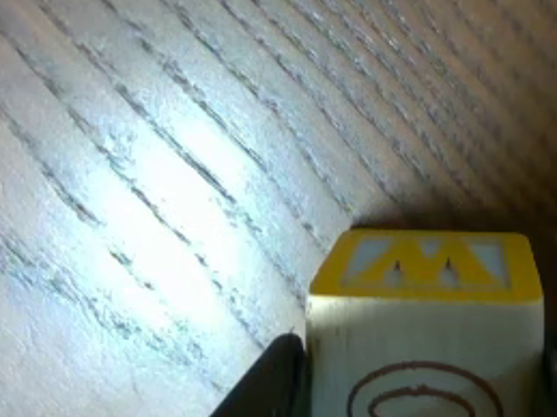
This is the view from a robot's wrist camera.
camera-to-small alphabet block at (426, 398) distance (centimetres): 8.6
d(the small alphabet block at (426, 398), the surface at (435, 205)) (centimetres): 3.5
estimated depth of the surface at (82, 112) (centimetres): 12.4
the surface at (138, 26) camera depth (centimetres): 11.7
